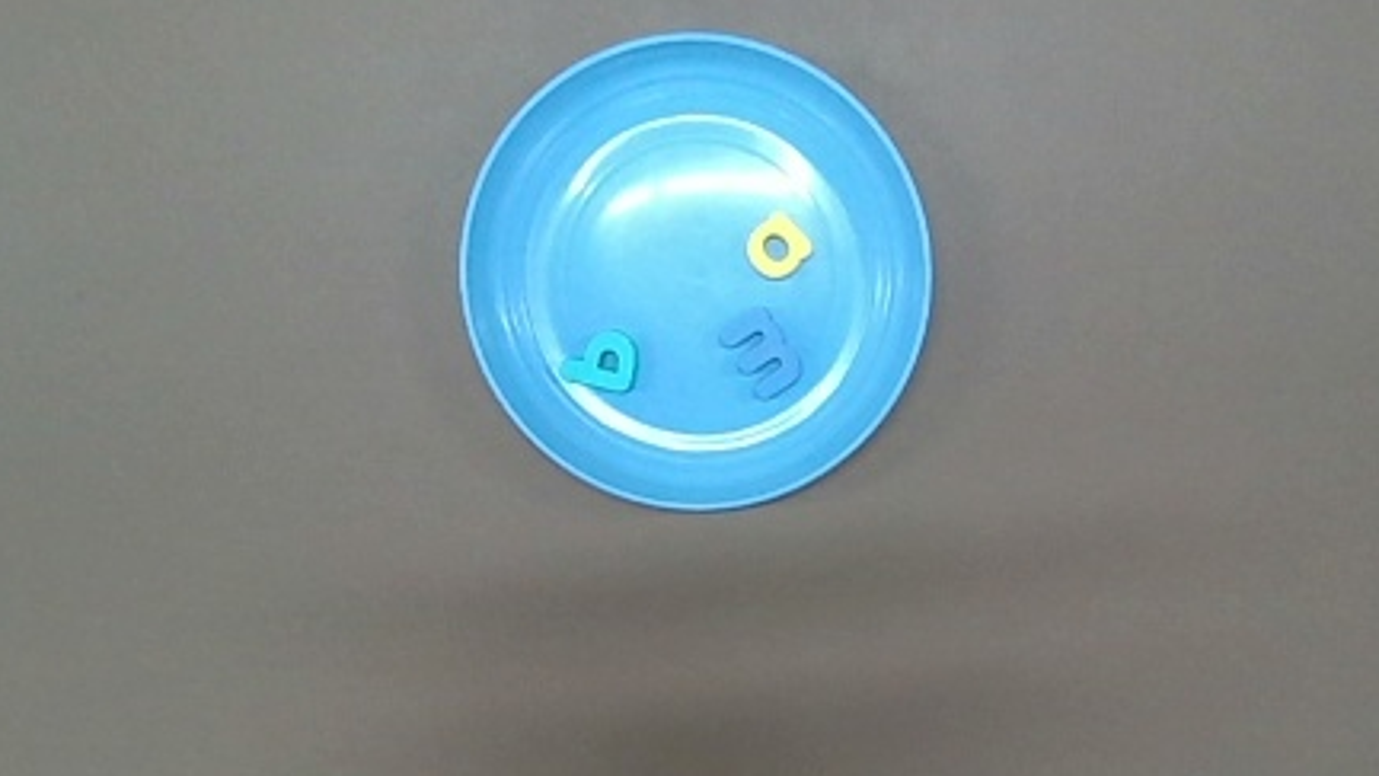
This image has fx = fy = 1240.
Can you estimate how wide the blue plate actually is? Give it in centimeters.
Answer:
Around 19.9 centimeters across.
